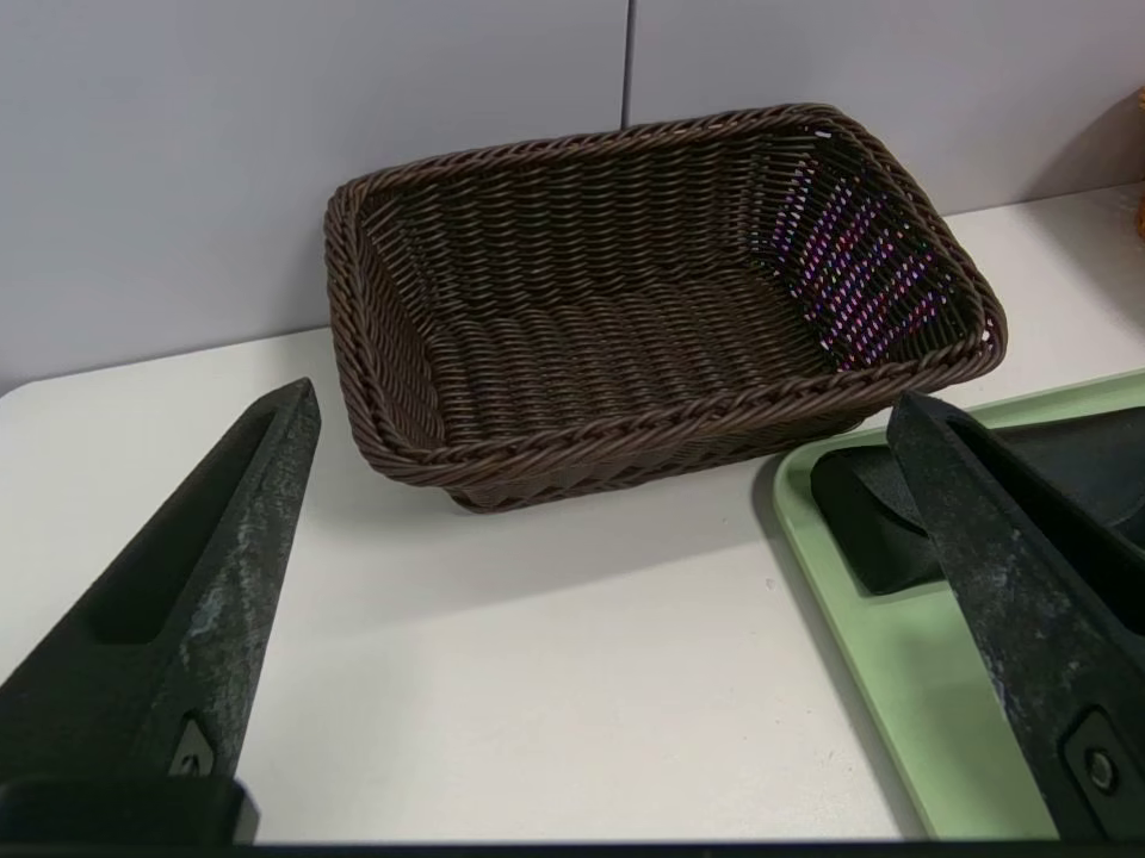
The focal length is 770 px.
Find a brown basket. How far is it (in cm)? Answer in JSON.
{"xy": [638, 302], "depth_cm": 47.9}
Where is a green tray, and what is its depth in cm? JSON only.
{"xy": [904, 635], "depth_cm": 35.7}
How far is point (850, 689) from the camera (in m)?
0.347
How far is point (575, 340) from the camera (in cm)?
46.2
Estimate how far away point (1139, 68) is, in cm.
47.2
